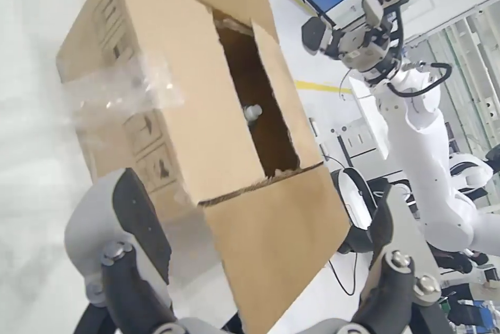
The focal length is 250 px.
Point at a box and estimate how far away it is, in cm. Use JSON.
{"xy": [259, 184], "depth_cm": 28.0}
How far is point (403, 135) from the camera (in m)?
0.474
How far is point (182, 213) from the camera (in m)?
0.210
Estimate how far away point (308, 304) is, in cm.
158.7
